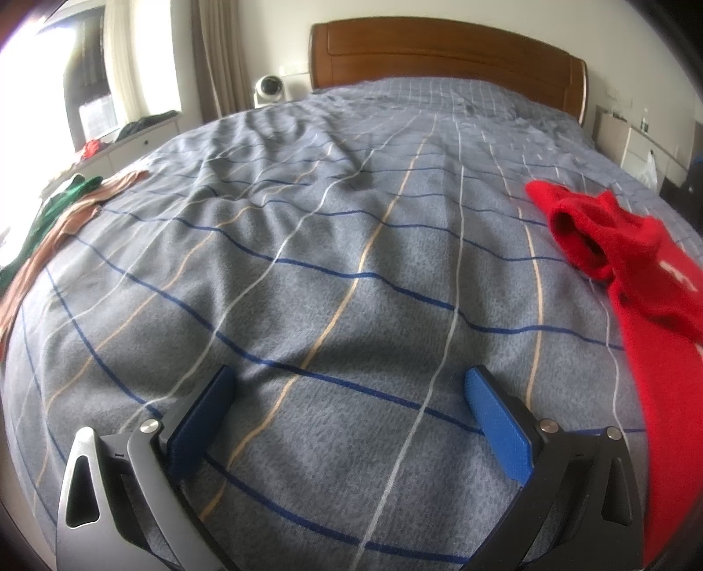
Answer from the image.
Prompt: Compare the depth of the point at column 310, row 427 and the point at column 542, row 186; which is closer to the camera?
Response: the point at column 310, row 427

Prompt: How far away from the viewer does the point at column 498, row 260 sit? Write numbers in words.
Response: thirteen centimetres

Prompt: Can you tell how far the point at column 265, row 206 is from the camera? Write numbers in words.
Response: eighteen centimetres

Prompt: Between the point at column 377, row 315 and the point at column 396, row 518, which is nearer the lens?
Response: the point at column 396, row 518

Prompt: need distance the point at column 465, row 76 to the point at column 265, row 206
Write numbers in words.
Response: one hundred sixty centimetres

